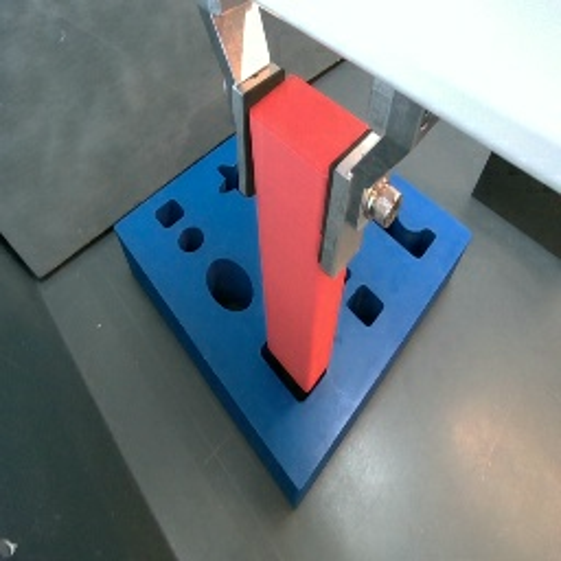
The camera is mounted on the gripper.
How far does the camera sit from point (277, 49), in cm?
About 46 cm from the camera.

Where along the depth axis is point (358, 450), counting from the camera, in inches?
Estimated at 10 in.

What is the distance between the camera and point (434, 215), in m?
Somewhere near 0.31 m.

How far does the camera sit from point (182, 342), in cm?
29 cm, roughly.

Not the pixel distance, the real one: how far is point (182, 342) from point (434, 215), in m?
Estimated: 0.24 m.

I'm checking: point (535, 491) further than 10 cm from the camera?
yep

